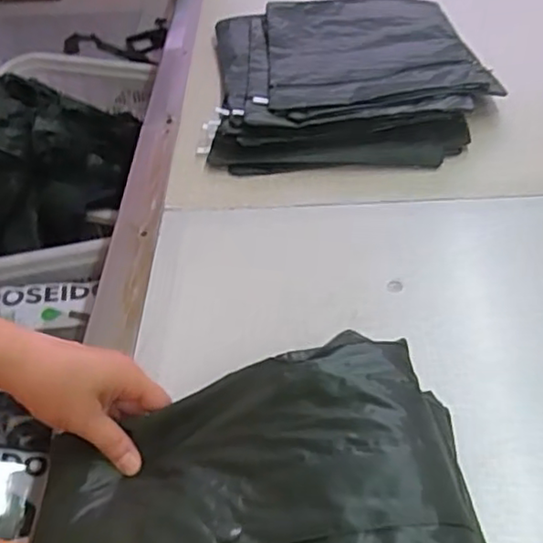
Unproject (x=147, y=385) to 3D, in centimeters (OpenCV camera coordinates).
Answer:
(-8.7, 8.0, 45.6)

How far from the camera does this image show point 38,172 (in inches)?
51.39

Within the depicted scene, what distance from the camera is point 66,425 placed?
16.85 inches

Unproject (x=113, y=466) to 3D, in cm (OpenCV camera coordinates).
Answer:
(-10.7, 13.2, 44.2)

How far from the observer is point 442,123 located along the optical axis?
28.44 inches

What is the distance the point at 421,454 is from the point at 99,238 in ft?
3.307

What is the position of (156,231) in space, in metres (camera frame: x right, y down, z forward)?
(-0.122, -0.043, 0.676)

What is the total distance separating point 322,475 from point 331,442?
22 mm

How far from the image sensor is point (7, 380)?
0.413 meters

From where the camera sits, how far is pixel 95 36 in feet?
8.198

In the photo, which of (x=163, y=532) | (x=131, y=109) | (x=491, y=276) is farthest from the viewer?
(x=131, y=109)

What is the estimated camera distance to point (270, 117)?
746 millimetres

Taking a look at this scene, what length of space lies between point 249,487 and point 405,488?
9.1cm

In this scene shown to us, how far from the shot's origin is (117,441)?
17.39 inches

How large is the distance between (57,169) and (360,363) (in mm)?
1050

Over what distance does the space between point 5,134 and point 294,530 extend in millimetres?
1152

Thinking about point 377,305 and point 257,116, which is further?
point 257,116

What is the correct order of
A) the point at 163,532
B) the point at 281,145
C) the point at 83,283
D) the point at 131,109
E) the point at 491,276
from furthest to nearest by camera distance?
the point at 131,109 → the point at 83,283 → the point at 281,145 → the point at 491,276 → the point at 163,532

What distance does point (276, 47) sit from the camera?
0.889 metres

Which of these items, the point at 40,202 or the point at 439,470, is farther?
the point at 40,202

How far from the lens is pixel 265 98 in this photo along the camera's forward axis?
0.784m

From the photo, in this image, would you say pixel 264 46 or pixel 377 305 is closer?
pixel 377 305

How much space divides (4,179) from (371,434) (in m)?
1.140
